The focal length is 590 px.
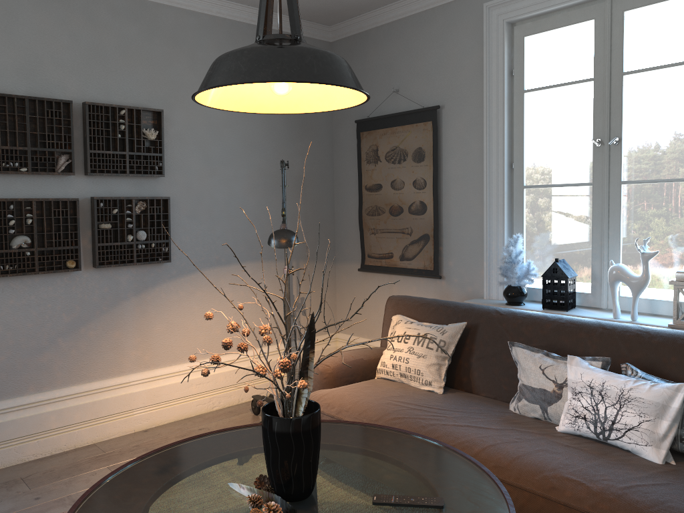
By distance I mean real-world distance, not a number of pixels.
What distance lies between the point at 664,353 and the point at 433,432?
3.20ft

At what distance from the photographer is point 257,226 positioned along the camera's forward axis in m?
4.25

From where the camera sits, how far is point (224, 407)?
4075 mm

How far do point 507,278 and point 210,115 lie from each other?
2.19m

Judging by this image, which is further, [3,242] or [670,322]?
[3,242]

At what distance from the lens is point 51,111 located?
3259 mm

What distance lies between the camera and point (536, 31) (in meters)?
3.39

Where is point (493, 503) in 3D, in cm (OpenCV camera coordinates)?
(44, 73, 173)

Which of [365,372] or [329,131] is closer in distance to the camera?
[365,372]

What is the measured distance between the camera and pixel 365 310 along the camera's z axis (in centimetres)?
454

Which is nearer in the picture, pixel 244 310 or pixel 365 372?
pixel 365 372

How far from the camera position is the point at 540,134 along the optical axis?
11.2 feet

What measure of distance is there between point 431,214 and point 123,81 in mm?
2096

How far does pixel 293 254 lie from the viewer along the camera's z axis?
176 inches

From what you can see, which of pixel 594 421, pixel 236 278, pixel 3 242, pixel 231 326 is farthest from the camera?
pixel 236 278

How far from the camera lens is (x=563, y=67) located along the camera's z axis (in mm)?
3291

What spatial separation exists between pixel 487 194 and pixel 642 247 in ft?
3.26

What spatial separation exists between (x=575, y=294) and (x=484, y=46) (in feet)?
5.11

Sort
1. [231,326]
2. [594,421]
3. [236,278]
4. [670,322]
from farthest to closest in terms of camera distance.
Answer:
[236,278], [670,322], [594,421], [231,326]

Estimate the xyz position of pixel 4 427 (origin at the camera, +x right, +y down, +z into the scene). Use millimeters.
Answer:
(-1808, 934, 3171)

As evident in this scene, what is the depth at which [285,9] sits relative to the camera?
4102 mm

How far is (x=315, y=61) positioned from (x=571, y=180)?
2241 mm

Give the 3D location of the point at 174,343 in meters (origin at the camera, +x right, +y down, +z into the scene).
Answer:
(-1.09, 0.59, 3.86)
